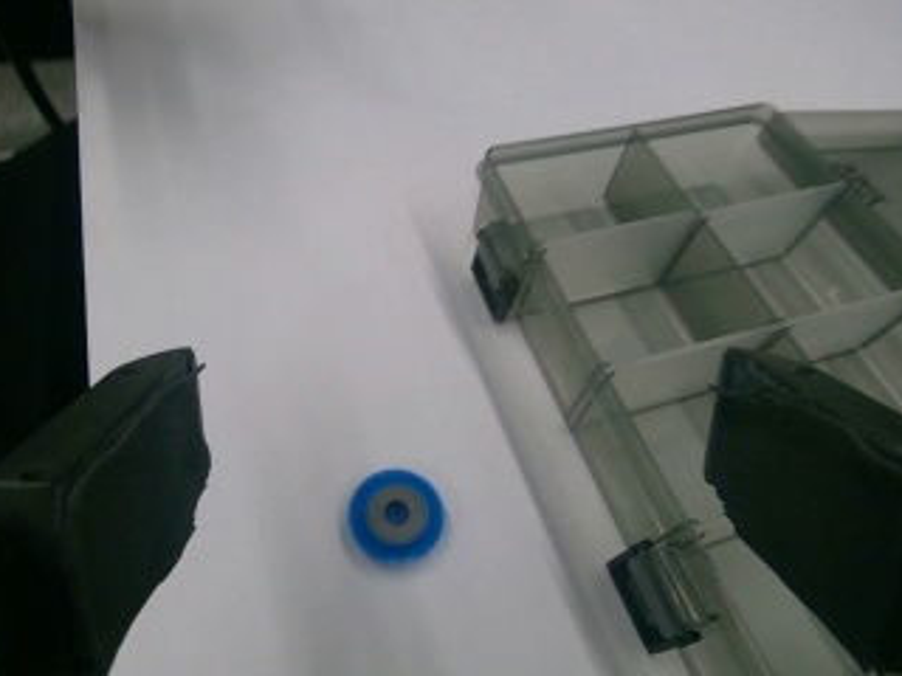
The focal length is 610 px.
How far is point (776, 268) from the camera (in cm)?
25.6
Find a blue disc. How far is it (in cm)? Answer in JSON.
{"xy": [393, 514], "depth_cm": 18.6}
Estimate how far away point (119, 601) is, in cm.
6.7
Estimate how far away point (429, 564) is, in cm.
18.4
